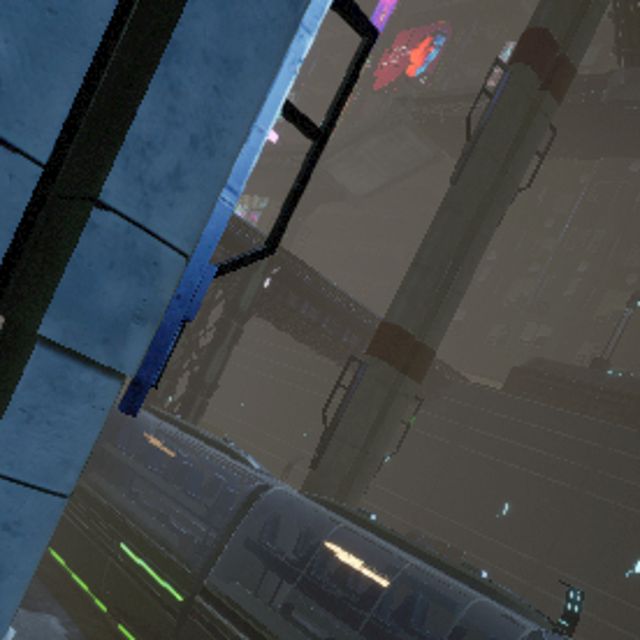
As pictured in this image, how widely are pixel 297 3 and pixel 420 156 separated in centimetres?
4799

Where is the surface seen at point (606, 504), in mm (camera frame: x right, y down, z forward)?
(10478, 7161, 29688)

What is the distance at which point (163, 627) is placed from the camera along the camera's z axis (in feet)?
53.2

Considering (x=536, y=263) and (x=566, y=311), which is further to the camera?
(x=536, y=263)

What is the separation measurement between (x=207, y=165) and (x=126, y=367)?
1.42 metres

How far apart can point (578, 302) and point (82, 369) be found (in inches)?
1750

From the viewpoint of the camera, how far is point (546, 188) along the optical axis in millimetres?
52595

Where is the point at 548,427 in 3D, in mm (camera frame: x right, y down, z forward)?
(9141, 4736, 32812)

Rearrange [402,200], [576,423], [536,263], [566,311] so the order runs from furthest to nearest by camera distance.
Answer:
[402,200] → [536,263] → [566,311] → [576,423]

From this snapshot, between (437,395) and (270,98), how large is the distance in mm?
31659

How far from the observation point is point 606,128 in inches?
1633

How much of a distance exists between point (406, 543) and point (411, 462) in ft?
71.6

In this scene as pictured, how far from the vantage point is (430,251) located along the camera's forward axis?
74.8ft

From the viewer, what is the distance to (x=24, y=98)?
4184 millimetres

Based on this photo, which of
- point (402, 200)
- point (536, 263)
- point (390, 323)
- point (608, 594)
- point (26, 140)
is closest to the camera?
point (26, 140)

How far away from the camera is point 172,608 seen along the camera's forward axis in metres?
16.2

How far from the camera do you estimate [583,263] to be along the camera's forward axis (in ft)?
155

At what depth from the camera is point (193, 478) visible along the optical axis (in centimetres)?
1875

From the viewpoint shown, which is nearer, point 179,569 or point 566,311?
point 179,569

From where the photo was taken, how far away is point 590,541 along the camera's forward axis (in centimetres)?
2957

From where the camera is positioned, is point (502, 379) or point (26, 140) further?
point (502, 379)

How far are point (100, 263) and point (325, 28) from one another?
80288mm

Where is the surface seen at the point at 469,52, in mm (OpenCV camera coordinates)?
(10466, -19585, 64492)
